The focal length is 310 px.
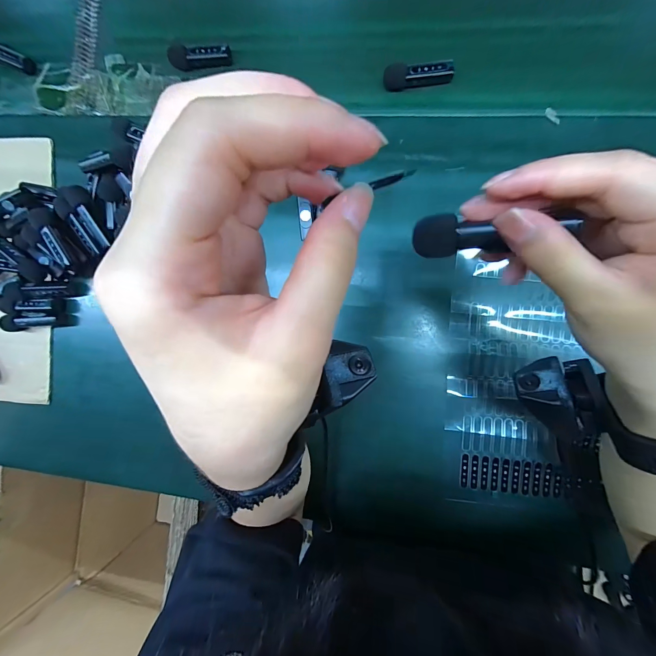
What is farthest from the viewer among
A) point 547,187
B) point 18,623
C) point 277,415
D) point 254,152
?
point 18,623

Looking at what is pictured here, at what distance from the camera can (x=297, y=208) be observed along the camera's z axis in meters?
0.30

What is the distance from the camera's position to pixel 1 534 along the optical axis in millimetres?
485

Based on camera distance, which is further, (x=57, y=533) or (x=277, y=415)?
(x=57, y=533)

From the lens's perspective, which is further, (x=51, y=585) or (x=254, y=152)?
(x=51, y=585)

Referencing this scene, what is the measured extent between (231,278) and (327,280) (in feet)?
0.11

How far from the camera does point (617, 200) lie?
103mm

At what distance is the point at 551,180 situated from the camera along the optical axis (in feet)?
0.36

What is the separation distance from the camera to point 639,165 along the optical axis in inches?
3.85

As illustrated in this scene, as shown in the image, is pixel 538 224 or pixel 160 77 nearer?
pixel 538 224

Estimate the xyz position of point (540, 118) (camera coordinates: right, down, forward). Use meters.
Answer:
(0.191, -0.189, 0.283)

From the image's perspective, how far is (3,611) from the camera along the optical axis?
0.50m

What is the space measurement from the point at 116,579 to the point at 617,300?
3.184 ft

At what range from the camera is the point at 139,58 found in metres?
0.35

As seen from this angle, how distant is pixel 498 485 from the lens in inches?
11.60

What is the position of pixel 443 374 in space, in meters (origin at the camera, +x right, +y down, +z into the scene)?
(0.110, 0.045, 0.300)

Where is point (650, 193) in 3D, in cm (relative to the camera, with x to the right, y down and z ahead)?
(10.0, -4.2, 9.7)

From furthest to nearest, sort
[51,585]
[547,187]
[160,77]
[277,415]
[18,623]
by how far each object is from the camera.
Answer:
[51,585], [18,623], [160,77], [547,187], [277,415]

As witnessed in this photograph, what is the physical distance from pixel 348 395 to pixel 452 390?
187 mm

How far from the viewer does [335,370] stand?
15.0cm

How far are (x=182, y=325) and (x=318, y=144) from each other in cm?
5.0

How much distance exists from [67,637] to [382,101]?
0.99 m

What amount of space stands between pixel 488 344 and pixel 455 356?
0.03 metres
